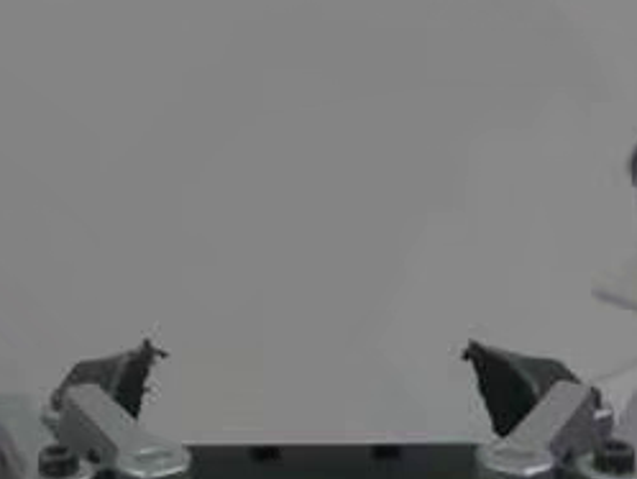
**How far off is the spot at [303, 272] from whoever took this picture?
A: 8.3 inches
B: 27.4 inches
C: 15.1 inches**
B: 27.4 inches

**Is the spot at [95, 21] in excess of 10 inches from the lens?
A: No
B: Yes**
B: Yes

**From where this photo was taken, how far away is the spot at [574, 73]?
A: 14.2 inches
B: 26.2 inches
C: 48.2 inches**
B: 26.2 inches

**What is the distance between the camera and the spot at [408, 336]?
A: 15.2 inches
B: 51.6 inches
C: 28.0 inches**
C: 28.0 inches

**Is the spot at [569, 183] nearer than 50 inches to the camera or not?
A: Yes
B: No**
A: Yes

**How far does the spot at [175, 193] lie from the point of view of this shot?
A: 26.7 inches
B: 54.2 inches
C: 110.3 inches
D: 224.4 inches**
A: 26.7 inches

